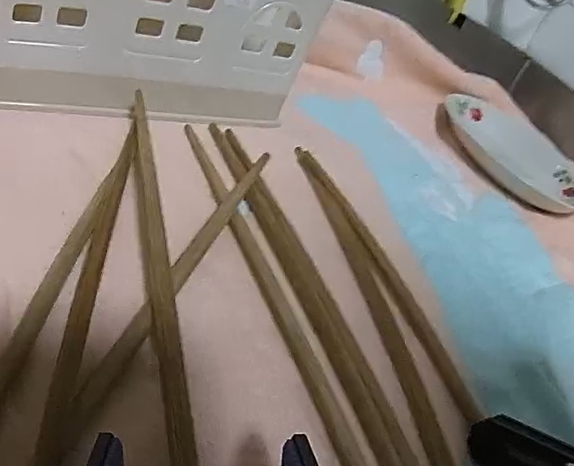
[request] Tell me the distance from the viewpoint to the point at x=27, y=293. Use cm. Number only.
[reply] 14.6
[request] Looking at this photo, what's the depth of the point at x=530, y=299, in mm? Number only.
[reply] 298
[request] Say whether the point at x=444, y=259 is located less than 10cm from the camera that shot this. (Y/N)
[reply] N
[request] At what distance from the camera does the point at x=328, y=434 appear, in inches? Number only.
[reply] 6.1
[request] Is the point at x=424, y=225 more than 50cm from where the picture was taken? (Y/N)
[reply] N
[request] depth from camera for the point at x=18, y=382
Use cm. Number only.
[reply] 12.1
